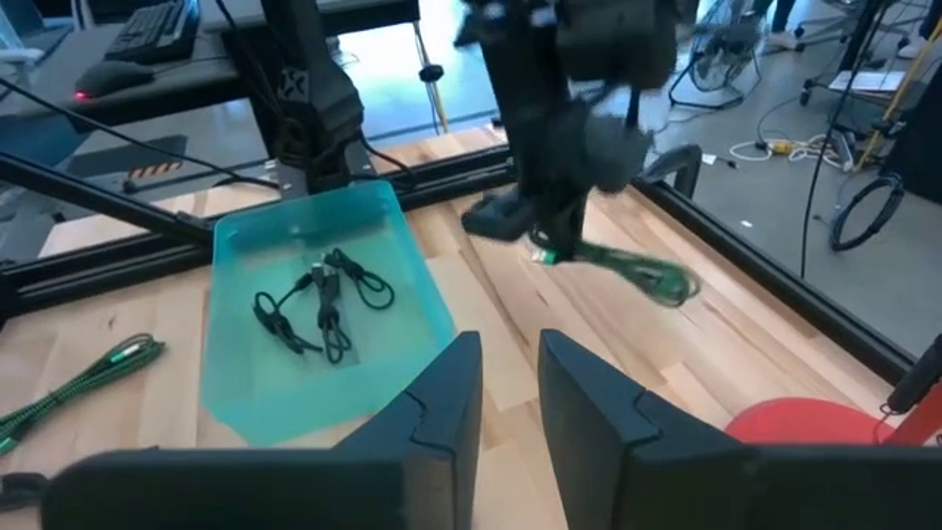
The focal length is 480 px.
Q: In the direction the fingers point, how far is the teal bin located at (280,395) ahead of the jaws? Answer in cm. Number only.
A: 18.4
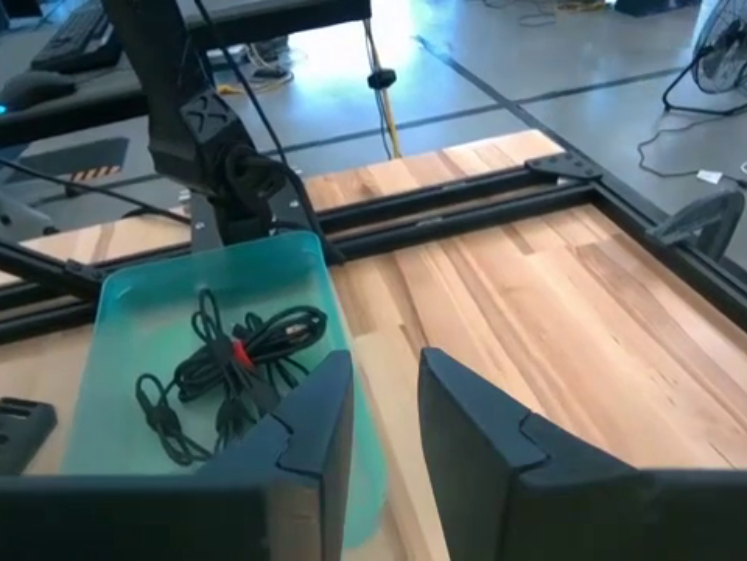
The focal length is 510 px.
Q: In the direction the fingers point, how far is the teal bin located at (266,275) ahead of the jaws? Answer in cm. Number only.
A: 35.0
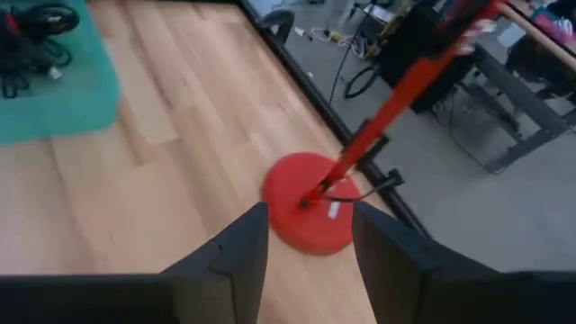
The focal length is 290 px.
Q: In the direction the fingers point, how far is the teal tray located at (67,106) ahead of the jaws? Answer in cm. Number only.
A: 20.6
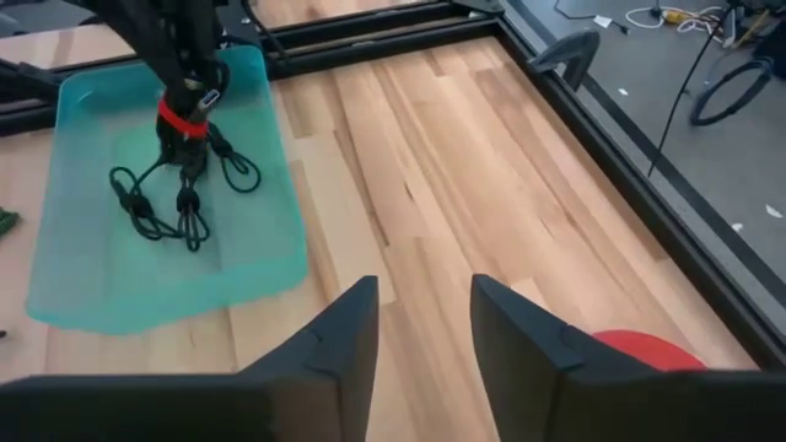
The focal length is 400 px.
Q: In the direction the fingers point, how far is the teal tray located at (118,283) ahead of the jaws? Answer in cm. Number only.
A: 20.1
